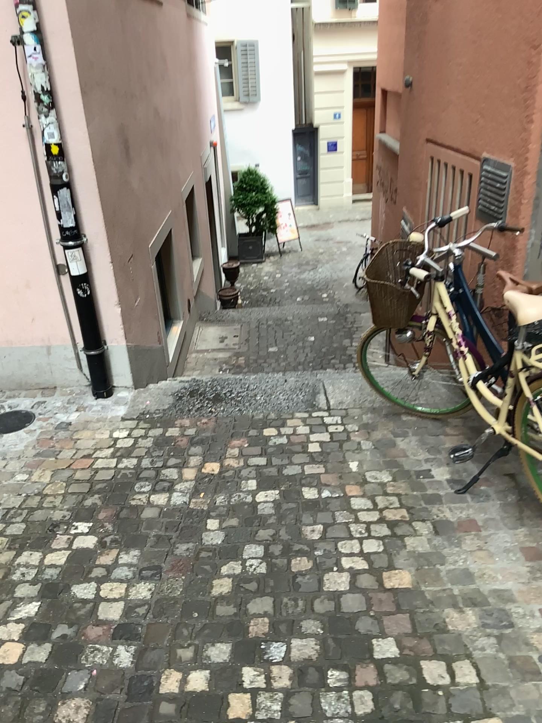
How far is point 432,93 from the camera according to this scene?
4.14m

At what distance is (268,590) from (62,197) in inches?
92.8

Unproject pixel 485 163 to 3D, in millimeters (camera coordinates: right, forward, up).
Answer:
(1223, 3404, 1075)

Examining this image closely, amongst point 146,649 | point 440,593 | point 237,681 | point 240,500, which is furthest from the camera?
point 240,500

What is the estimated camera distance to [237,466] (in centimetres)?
307

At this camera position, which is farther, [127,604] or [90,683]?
[127,604]

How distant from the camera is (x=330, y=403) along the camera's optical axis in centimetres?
368

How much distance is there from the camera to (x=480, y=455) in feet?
9.34

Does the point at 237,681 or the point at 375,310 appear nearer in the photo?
the point at 237,681

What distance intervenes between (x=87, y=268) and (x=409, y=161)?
8.61 ft

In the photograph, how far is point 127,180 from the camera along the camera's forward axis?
157 inches

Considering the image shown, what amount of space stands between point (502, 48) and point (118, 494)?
2969 millimetres

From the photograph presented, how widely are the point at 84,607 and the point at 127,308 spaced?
2303mm

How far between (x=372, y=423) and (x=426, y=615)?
1.44 metres

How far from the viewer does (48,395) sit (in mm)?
3875

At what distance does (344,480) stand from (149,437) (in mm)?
1161

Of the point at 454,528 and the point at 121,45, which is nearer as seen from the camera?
the point at 454,528

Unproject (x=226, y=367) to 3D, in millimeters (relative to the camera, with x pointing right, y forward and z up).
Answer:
(-340, 4641, -105)

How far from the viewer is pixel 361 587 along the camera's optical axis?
2.19 m

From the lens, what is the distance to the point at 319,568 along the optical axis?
2311mm

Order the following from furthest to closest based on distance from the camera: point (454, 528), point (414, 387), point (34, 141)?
point (414, 387) → point (34, 141) → point (454, 528)

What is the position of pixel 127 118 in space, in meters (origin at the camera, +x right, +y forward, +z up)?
(-0.94, 3.94, 1.54)

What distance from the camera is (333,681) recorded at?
1832 millimetres
